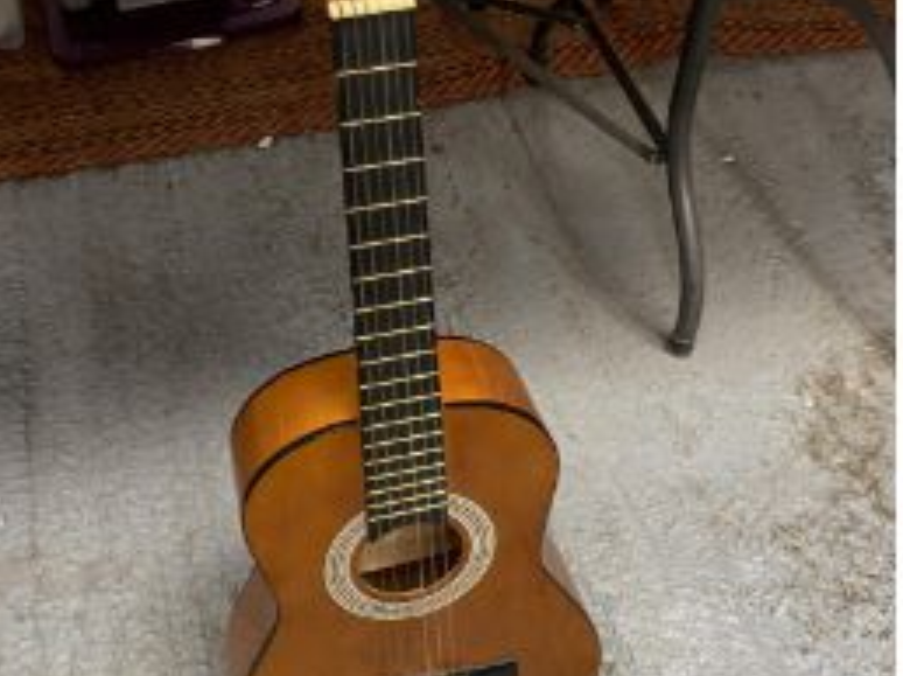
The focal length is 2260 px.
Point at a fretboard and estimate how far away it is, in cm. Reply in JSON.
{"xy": [390, 271], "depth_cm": 161.3}
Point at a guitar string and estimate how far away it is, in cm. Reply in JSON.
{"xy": [432, 338], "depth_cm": 162.6}
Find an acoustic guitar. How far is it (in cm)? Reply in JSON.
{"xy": [397, 415], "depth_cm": 162.1}
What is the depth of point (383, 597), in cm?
168.8
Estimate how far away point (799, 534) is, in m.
2.00
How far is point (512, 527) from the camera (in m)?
1.70
